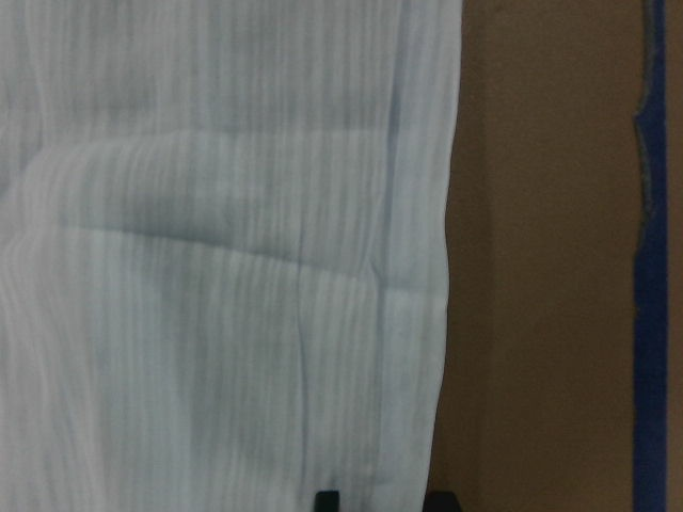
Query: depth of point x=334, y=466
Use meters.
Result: 0.148 m, roughly.
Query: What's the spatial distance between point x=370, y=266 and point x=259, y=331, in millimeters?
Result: They're about 38 mm apart.
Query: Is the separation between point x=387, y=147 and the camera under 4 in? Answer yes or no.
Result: No.
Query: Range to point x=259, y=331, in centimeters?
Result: Depth: 14.6 cm.
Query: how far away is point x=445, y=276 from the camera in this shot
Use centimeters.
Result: Looks like 14.5 cm.
